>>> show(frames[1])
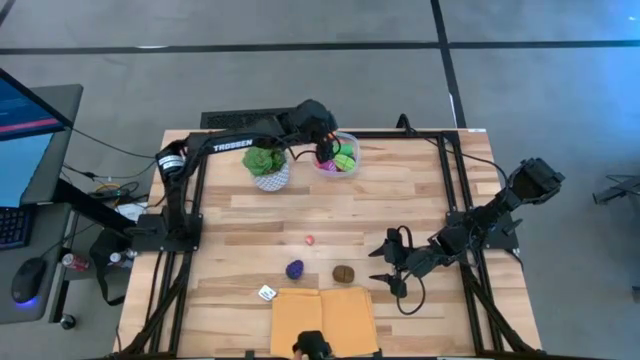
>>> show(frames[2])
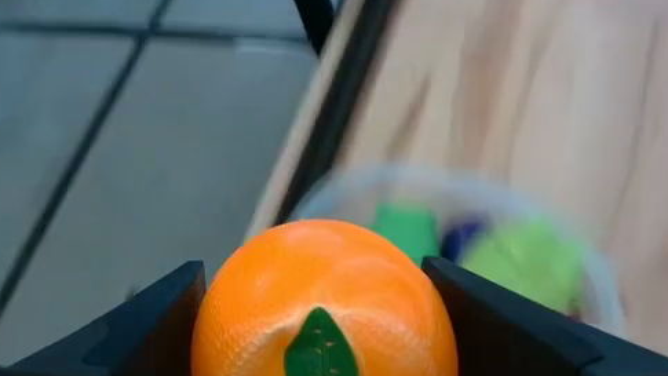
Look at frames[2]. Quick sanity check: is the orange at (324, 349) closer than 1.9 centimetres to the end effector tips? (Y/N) N.
